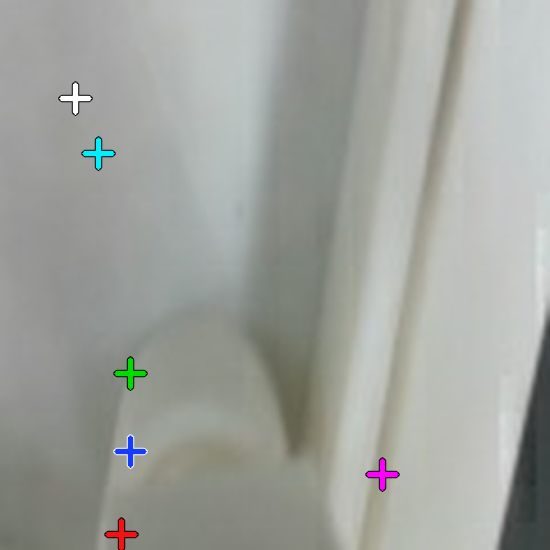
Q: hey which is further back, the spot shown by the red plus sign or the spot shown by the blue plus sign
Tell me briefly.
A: Probably the spot shown by the blue plus sign.
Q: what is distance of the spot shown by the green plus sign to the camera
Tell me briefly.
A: It's about 13.9 cm away.
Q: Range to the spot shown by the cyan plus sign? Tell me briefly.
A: The spot shown by the cyan plus sign sits about 13.3 cm away.
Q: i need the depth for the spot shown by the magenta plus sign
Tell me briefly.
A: Looks like 11.9 cm.
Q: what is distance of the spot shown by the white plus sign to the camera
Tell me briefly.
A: Approximately 13.1 cm.
